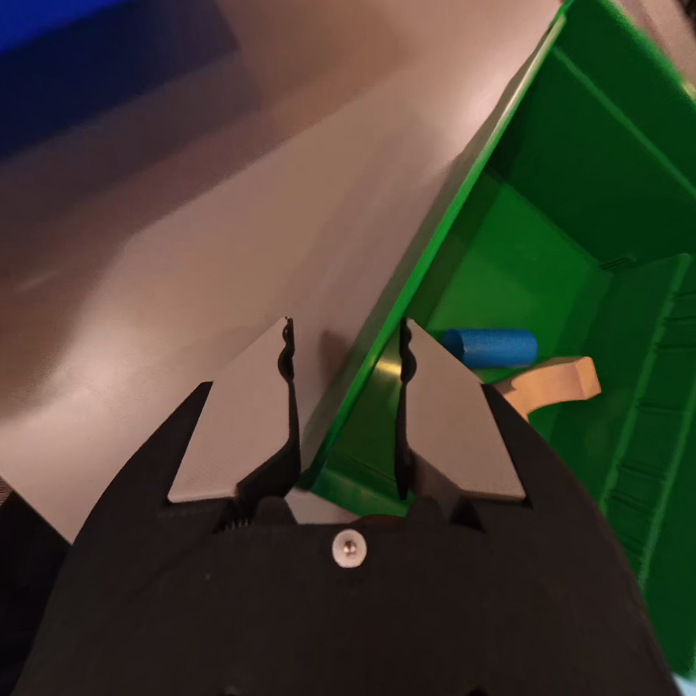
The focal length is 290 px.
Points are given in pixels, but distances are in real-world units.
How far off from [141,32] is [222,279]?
0.166 metres

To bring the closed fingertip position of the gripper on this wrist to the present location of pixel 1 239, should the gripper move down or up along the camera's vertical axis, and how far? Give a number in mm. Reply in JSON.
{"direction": "up", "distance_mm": 45}

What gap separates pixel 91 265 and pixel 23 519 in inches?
11.80

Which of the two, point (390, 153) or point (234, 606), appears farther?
point (390, 153)

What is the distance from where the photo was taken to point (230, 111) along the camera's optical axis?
0.651 ft

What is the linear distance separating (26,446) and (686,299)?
0.428 metres

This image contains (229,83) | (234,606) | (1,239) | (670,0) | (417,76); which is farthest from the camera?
(670,0)

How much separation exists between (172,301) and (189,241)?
0.132 ft

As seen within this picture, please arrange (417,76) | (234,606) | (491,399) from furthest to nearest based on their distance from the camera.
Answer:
(417,76) > (491,399) > (234,606)

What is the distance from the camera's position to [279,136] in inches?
8.11

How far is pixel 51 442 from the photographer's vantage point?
0.522 ft

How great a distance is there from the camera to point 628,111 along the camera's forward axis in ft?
0.578

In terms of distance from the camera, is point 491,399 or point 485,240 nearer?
point 491,399

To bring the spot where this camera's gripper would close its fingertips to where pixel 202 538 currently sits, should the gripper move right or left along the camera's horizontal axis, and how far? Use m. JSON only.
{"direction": "left", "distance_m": 0.027}

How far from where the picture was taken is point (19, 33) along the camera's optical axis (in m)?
0.139

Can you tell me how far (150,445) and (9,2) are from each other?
0.664 ft

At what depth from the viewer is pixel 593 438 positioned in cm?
21.6

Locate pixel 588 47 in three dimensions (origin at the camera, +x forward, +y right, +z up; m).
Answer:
(0.162, 0.133, 0.167)

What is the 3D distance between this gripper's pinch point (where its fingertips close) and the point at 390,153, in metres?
0.161

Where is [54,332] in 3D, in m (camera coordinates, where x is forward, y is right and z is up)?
(0.163, -0.164, 0.009)

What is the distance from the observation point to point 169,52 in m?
0.191

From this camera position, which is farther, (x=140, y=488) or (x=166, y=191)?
(x=166, y=191)

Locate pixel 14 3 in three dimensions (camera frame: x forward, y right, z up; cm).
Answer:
(12.5, -14.3, 14.8)

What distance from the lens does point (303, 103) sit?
21.2 cm

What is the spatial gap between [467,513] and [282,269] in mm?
179

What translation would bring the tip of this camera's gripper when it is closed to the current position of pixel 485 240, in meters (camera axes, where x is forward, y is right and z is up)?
(0.087, 0.113, 0.074)

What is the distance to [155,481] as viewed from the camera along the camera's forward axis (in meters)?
0.064
